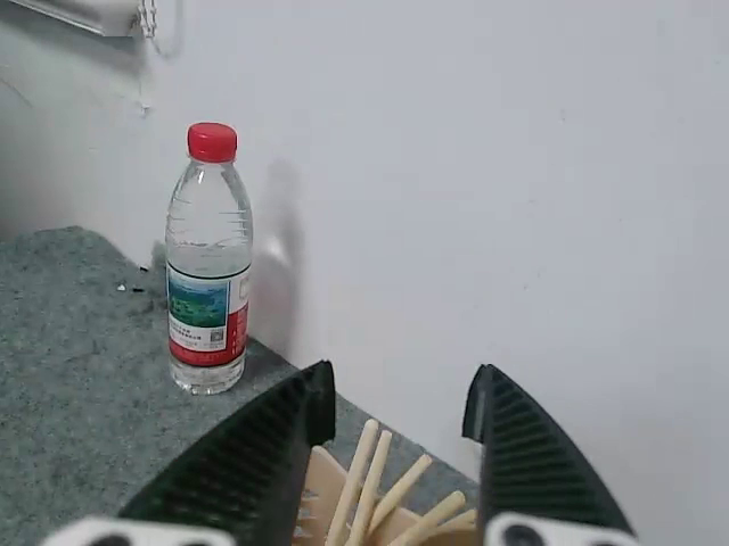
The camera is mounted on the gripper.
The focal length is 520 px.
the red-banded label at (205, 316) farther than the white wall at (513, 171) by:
0.07m
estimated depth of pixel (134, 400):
0.41m
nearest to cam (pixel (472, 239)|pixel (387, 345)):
pixel (472, 239)
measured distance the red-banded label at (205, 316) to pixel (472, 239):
0.20m
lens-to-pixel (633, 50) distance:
0.26m
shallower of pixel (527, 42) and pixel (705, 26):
pixel (705, 26)
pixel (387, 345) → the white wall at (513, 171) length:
0.17m
